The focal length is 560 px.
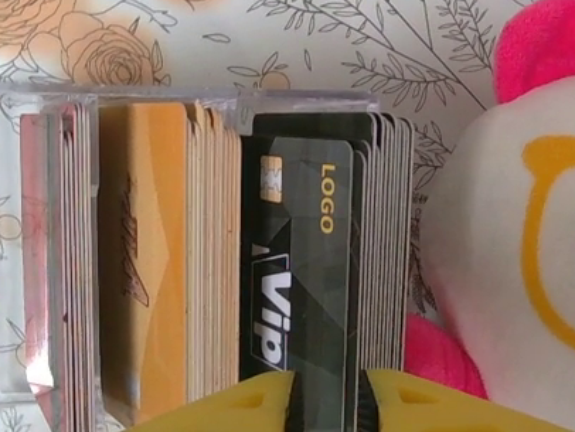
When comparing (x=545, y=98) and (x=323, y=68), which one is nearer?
(x=545, y=98)

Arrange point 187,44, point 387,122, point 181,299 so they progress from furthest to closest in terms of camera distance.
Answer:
point 187,44, point 181,299, point 387,122

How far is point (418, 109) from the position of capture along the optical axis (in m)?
0.190

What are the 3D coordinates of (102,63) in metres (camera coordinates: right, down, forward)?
(-0.059, -0.049, 0.180)

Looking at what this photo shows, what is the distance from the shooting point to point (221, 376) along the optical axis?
13.3 centimetres

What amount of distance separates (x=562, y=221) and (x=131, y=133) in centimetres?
10.5

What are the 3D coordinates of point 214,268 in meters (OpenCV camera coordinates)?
(-0.016, 0.012, 0.129)

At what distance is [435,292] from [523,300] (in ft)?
0.099

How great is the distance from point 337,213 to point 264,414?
0.052 metres

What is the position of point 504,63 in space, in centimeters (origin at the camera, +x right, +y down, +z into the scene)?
(6.0, -4.2, 14.7)

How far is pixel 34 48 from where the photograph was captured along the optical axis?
0.177m

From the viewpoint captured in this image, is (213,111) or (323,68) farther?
(323,68)

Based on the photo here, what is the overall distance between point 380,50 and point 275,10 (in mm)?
38

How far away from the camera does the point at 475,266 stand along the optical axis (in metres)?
0.137

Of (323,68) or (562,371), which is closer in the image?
(562,371)

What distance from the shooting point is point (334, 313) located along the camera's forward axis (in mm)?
122

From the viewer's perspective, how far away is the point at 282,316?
135 millimetres

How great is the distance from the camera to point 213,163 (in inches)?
4.90

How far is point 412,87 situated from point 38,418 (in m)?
0.171

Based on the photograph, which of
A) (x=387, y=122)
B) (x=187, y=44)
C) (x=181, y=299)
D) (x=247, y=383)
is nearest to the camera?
(x=247, y=383)

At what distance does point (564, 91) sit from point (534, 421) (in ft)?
0.312

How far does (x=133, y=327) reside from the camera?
146 mm

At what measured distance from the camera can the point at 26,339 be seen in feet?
0.609
